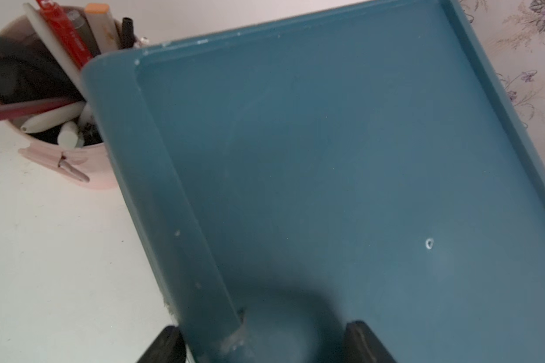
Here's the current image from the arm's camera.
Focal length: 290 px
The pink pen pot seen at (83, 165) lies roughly 6.8 inches from the fingertips.
